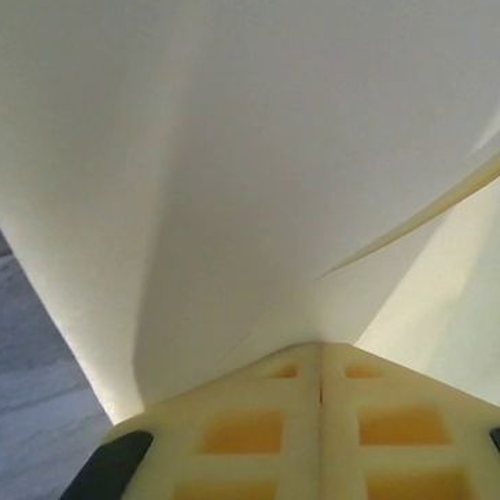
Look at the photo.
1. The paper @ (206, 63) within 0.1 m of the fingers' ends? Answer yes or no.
Yes.
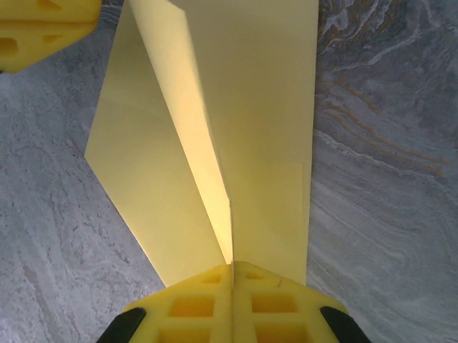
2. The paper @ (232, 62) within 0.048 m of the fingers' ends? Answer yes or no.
No.
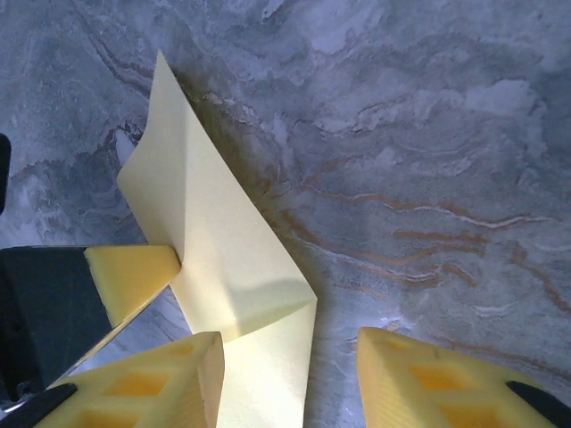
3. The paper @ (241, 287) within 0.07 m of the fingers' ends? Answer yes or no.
Yes.
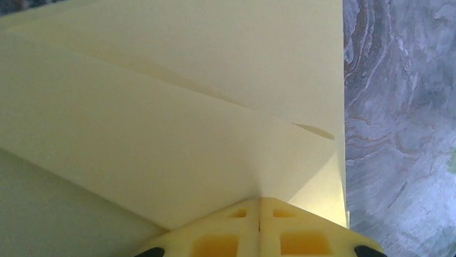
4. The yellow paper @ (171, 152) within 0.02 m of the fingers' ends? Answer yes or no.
No.
